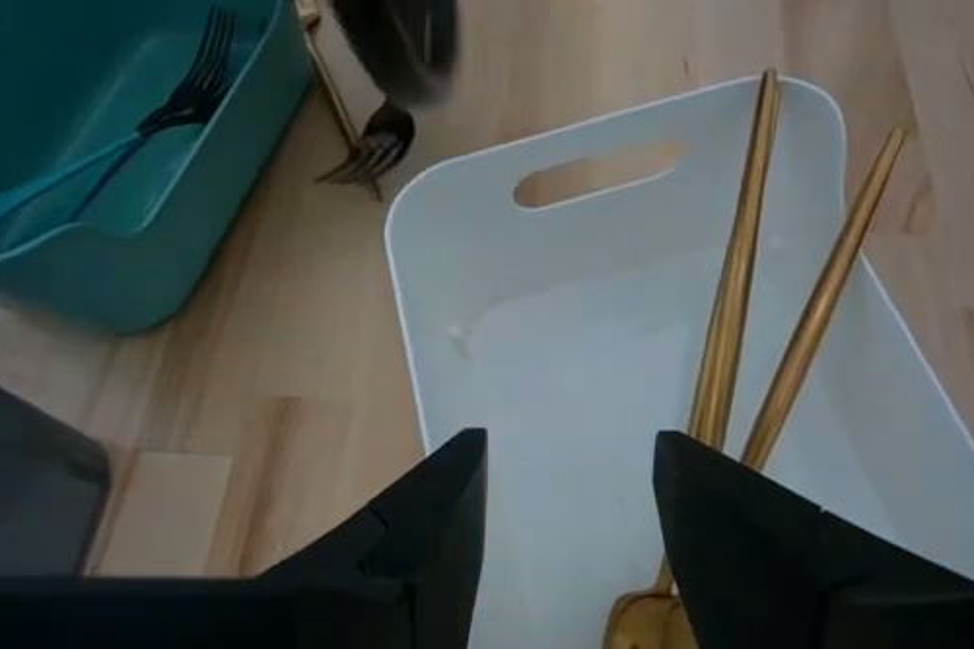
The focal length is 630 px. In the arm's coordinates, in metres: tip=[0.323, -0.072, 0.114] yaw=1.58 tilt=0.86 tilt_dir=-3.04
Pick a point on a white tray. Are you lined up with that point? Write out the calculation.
White tray: at (539, 370)
Going straight down, the gripper lands at: (590, 583)
Gap right in the picture ≈ -0.015 m
Gap up in the picture ≈ 0.078 m
Picture right, in the arm's axes = (cos(yaw), sin(yaw)) = (cos(1.58), sin(1.58)) = (-0.009, 1.000)
Picture up, in the arm's axes = (-sin(yaw), cos(yaw)) = (-1.000, -0.009)
Move = gap right × picture right + gap up × picture up = -0.015 × (-0.009, 1.000) + 0.078 × (-1.000, -0.009) = (-0.078, -0.016) m
Goal = tip + move = (0.323, -0.072) + (-0.078, -0.016) = (0.245, -0.088) m
Length of the move = √((-0.078)² + (-0.016)²) = 0.080 m
Lined up (within 0.02 m)? 0.080 ≥ 0.02, so no
